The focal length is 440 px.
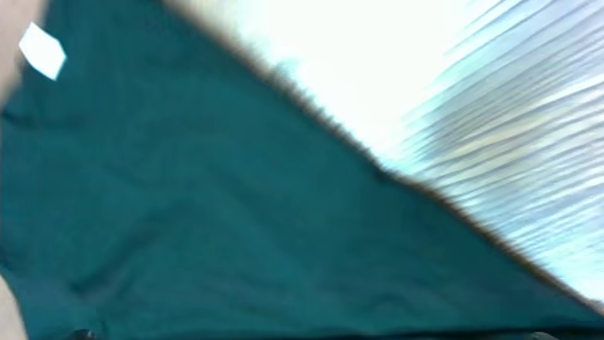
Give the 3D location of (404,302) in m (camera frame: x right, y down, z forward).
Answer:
(0.087, 0.113, 0.365)

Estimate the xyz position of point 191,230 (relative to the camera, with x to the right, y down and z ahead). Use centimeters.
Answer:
(-10.3, 5.7, 41.1)

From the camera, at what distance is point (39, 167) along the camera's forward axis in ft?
1.48

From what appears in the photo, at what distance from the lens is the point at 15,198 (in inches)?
18.46

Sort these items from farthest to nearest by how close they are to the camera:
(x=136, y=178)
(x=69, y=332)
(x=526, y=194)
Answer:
(x=69, y=332) > (x=136, y=178) > (x=526, y=194)

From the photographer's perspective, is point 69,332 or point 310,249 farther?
point 69,332

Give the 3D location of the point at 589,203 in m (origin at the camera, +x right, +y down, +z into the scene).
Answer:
(0.208, 0.024, 0.311)

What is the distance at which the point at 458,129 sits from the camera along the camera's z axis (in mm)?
328

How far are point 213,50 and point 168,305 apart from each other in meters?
0.25

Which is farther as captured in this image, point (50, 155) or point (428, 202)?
point (50, 155)

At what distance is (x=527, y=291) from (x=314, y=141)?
206 mm

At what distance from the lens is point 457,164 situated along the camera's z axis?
13.11 inches

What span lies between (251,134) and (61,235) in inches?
9.58

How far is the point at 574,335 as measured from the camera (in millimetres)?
330

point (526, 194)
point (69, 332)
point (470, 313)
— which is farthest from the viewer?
point (69, 332)

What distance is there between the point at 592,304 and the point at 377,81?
9.28 inches

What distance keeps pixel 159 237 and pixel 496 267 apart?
303mm

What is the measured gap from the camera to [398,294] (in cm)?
36.5

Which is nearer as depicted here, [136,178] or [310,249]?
[310,249]

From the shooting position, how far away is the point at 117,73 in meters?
0.40

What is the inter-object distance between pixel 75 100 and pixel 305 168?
0.23 metres

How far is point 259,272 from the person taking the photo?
39.8 cm

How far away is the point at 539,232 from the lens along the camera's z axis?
32.5 cm
